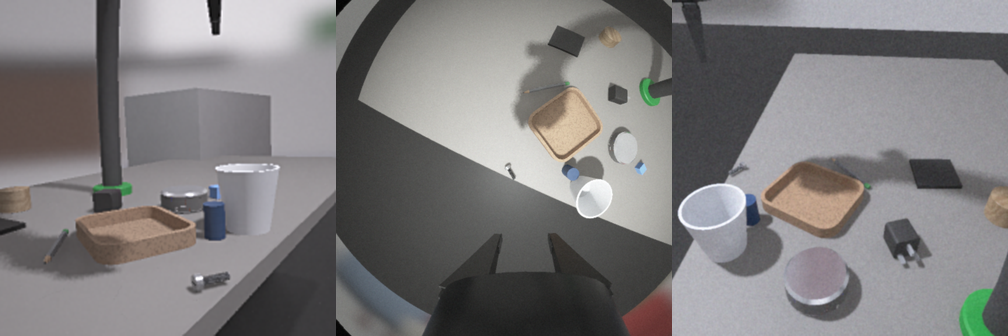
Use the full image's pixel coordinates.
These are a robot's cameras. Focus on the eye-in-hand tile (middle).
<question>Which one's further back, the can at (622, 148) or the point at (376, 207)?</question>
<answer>point at (376, 207)</answer>
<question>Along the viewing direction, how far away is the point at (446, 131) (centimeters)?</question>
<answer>35.5</answer>
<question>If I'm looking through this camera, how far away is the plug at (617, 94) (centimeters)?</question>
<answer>25.2</answer>
